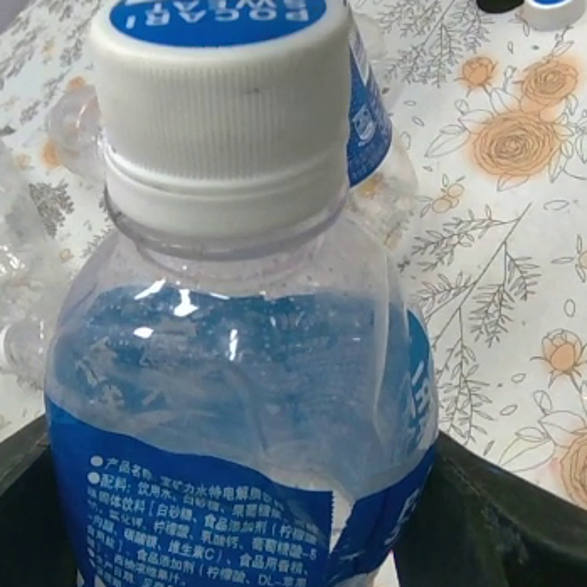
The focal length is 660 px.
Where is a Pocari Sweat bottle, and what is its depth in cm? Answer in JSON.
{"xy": [243, 389], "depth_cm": 8.8}
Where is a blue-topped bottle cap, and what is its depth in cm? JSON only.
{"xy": [555, 0], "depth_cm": 34.7}
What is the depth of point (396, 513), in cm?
9.9
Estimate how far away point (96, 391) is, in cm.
9.4
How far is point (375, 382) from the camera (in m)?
0.093
